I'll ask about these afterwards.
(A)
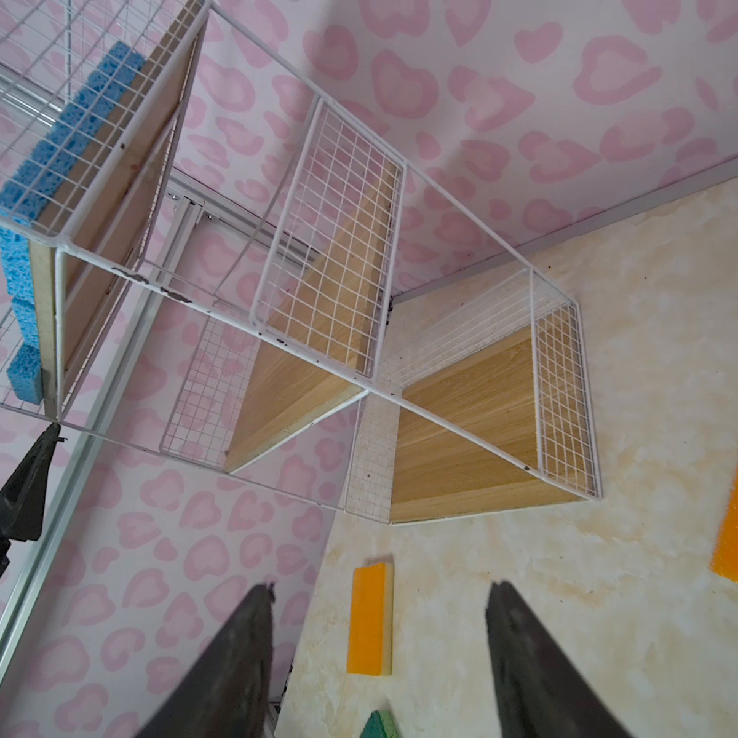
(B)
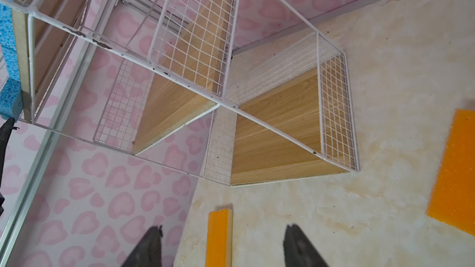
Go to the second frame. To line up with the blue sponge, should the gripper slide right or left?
Left
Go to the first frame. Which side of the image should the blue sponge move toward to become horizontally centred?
Right
